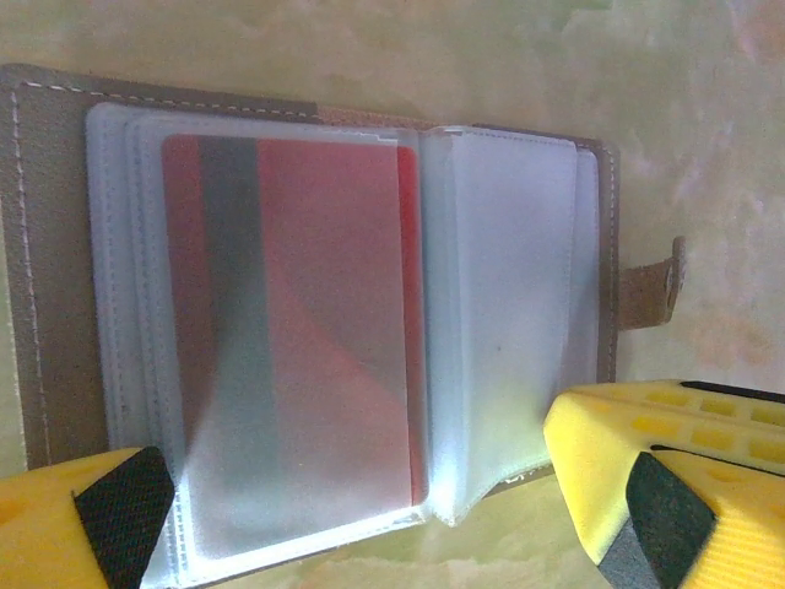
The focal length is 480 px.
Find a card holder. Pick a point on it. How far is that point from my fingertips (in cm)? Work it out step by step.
Where the fingertips would meet: at (398, 444), depth ≈ 9.5 cm
Card holder: at (509, 319), depth ≈ 13.3 cm
Forward = object depth - fingertip depth = 13.3 - 9.5 = 3.8 cm
Right of the fingertips ≈ 3.1 cm
Down from the fingertips ≈ -2.3 cm
Total distance = √(forward² + right² + down²) = √(3.8² + 3.1² + (-2.3)²) = 5.4 cm
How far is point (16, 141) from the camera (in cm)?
8.5
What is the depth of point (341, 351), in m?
0.108
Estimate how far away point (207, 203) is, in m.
0.094
